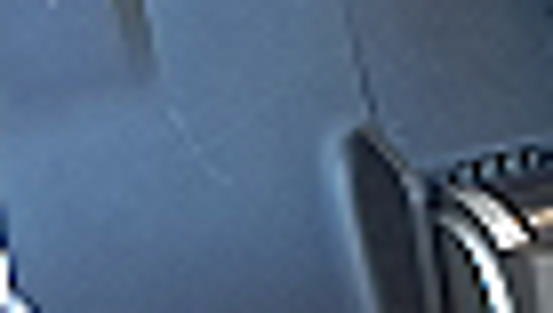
**Question:** Depth comparison between the spot at pixel column 52, row 228 and the spot at pixel column 492, row 156: which is farther?
A) the spot at pixel column 52, row 228
B) the spot at pixel column 492, row 156
**Answer:** B)

**Question:** For this image, determine the depth of the spot at pixel column 100, row 132.
A) 11.7 inches
B) 16.8 inches
**Answer:** B)

**Question:** the spot at pixel column 500, row 284 or the spot at pixel column 20, row 4 nearer to camera
A) the spot at pixel column 500, row 284
B) the spot at pixel column 20, row 4
**Answer:** A)

**Question:** Depth reading at the spot at pixel column 436, row 36?
A) 20.3 inches
B) 10.0 inches
C) 41.0 inches
D) 5.0 inches
**Answer:** A)

**Question:** From the camera, how far is the spot at pixel column 132, row 148?
A) 16.8 inches
B) 28.6 inches
**Answer:** A)

